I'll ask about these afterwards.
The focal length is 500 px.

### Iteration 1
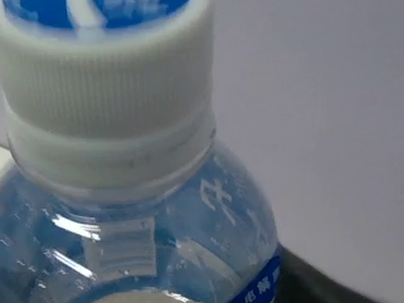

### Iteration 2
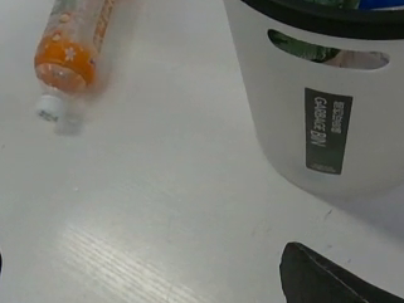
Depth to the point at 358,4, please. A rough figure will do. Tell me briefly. Looks like 30 cm.
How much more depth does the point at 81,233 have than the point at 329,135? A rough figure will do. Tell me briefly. About 13 cm further away.
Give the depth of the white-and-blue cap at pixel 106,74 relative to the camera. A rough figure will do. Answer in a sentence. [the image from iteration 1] That's 9 cm.
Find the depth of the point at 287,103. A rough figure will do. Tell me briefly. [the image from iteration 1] About 38 cm.
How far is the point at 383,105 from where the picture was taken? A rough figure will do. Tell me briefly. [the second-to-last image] 34 cm from the camera.
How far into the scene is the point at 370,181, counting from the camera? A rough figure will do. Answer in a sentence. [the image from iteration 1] Its depth is about 40 cm.
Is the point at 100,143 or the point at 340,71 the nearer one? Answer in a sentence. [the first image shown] The point at 100,143 is closest.
